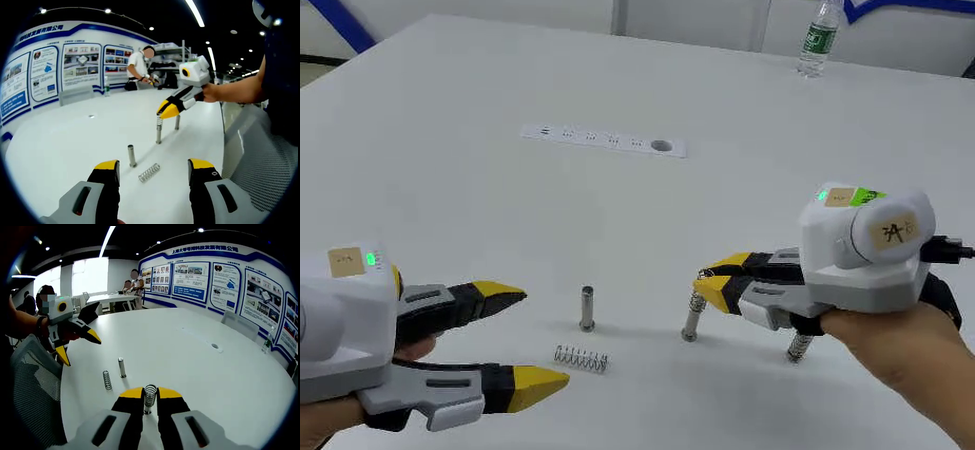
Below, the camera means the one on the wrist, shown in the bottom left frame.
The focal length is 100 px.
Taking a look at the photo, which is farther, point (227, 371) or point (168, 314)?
point (168, 314)

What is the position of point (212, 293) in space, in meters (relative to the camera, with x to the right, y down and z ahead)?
(1.352, -1.040, 1.660)

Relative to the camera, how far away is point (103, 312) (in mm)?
3622

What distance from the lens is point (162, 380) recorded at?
0.232m

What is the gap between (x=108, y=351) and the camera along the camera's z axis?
0.317 m

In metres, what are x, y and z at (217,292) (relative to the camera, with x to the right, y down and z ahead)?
(1.419, -1.027, 1.543)

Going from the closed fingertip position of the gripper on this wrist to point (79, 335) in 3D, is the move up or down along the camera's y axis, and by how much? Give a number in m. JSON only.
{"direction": "up", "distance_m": 0.077}

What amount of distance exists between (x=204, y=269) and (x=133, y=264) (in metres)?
3.625

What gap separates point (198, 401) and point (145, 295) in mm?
4400

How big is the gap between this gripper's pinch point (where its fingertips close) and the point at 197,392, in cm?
14.5

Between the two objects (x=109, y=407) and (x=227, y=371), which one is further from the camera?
(x=227, y=371)

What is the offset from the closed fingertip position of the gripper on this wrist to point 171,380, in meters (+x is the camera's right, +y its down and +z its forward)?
(0.047, 0.038, 0.106)

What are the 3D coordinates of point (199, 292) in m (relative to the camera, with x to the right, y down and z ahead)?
(1.158, -1.162, 1.952)

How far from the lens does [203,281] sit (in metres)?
1.717

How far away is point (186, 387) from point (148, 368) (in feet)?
0.377

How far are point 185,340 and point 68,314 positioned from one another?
17.63 inches

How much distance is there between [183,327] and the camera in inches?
21.67

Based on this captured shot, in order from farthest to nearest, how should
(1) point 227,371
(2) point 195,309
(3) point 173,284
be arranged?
1. (3) point 173,284
2. (2) point 195,309
3. (1) point 227,371

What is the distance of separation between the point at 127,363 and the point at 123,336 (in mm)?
169

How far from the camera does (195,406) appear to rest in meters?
0.164

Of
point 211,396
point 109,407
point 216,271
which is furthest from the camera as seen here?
point 216,271

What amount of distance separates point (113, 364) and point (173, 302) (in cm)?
295.2

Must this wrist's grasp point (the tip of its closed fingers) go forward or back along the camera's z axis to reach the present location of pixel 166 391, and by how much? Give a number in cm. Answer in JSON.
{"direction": "back", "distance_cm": 3.3}

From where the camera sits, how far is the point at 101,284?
344.8cm

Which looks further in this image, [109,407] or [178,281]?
[178,281]

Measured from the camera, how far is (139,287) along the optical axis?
2.311m

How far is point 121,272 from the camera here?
3603 millimetres
